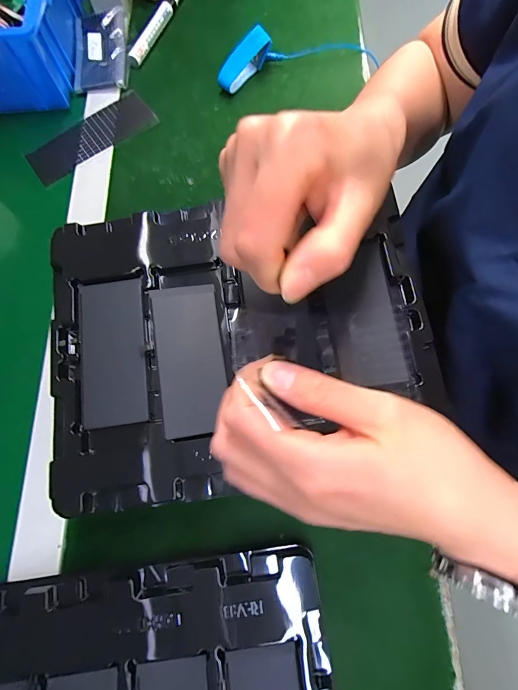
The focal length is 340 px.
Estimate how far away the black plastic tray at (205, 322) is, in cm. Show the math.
Endpoints: (50, 362), (438, 362)
Real size: about 28.8 cm
Size in pixels = 438 - 50 = 388 px
Distance from the camera = focal length * real size / size in pixels = 340 * 28.8 / 388 = 25.2 cm
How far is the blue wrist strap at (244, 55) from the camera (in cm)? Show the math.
Endpoints: (268, 34), (221, 89)
Real size: about 8.3 cm
Size in pixels = sqrt((268 - 221)^2 + (89 - 34)^2) = 72 px
Distance from the camera = focal length * real size / size in pixels = 340 * 8.3 / 72 = 39.2 cm
